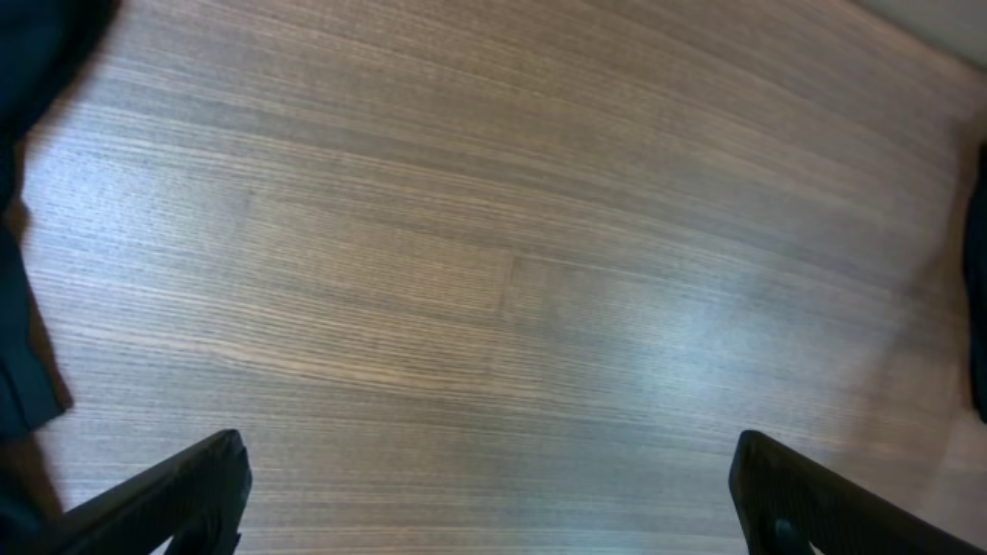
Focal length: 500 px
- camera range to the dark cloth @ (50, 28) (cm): 23.8
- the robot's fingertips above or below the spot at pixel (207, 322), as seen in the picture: below
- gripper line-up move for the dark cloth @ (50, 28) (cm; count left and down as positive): 21.3, -7.5
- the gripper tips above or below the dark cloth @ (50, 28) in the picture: below
